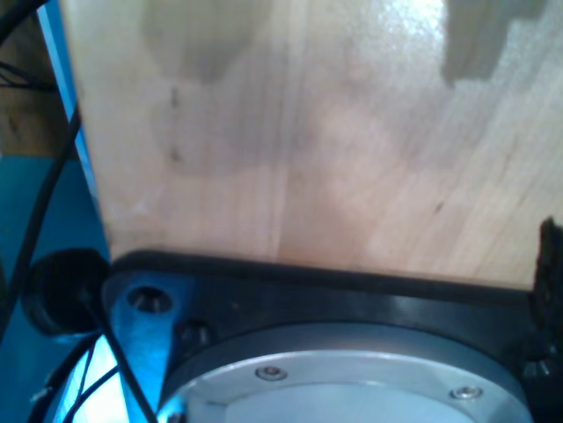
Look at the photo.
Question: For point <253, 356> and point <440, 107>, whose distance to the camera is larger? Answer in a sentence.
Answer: That would be point <253, 356>.

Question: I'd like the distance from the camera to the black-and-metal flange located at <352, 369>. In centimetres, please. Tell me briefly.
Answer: Close to 14.2 centimeters.

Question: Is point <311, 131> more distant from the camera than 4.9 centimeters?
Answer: yes

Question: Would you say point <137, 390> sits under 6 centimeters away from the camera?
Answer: no

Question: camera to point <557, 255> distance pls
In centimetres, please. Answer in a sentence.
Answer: The camera is 12.2 centimeters from point <557, 255>.

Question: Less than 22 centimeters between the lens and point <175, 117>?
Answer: yes

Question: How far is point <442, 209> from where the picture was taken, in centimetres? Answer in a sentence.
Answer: It's 12.1 centimeters away.

